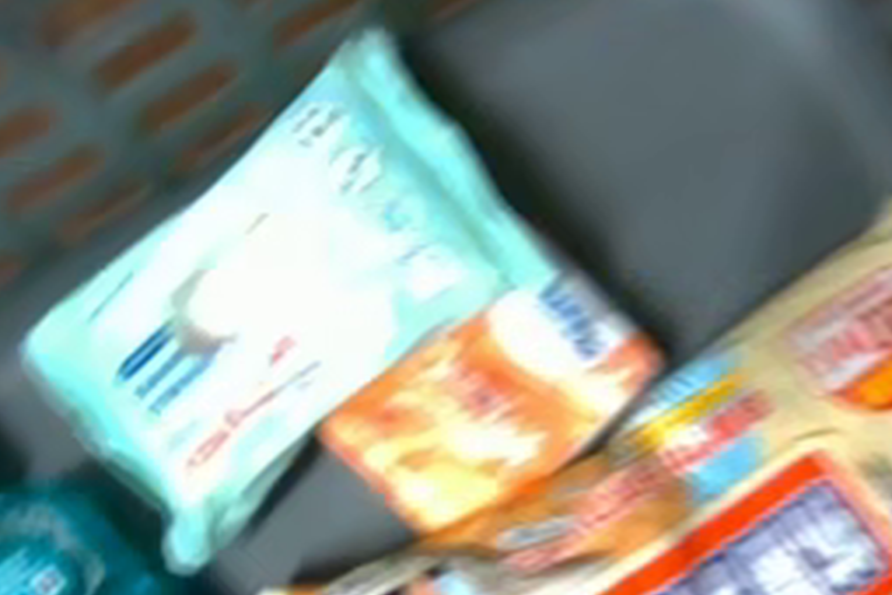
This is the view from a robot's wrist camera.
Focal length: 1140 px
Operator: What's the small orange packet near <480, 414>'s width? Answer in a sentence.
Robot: The span of the small orange packet near <480, 414> from edge to edge is 4 centimetres.
